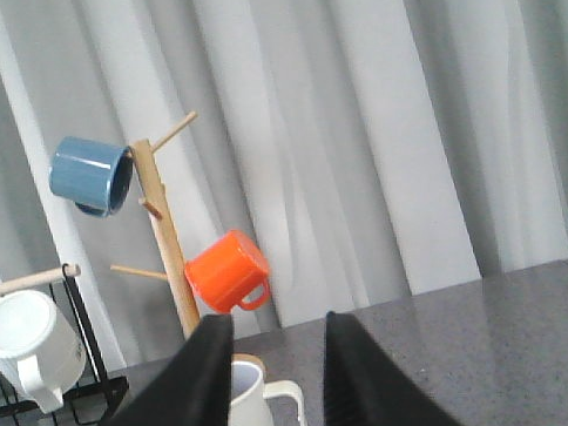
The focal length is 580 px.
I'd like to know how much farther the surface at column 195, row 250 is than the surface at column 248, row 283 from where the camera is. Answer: 14.1 cm.
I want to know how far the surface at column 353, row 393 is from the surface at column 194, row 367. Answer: 2.5 cm.
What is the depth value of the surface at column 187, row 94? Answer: 75.0 cm.
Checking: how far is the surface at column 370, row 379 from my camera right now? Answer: 8.6 cm.
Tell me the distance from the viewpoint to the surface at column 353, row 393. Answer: 8.9 cm.
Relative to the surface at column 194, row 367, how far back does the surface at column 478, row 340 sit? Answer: 51.9 cm.
